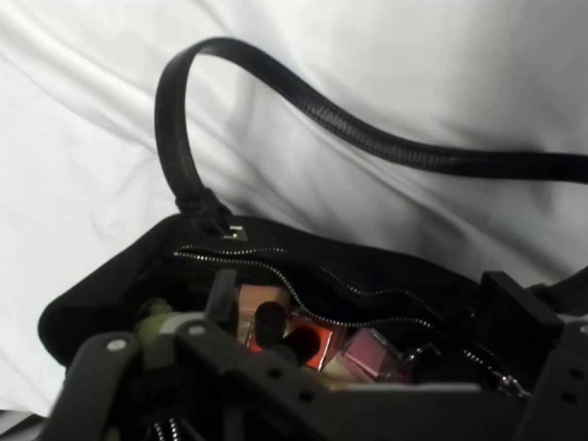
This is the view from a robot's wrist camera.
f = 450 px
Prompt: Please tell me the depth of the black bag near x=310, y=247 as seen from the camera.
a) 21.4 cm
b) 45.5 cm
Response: a

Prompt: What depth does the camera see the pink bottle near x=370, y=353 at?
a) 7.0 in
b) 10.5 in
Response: b

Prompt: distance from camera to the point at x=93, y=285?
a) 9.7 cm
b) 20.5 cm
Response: b

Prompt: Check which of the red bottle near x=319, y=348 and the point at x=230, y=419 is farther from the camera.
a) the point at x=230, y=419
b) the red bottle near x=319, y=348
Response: b

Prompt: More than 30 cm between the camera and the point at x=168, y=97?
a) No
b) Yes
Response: a

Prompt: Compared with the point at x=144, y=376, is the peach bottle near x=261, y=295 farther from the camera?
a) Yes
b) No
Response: a

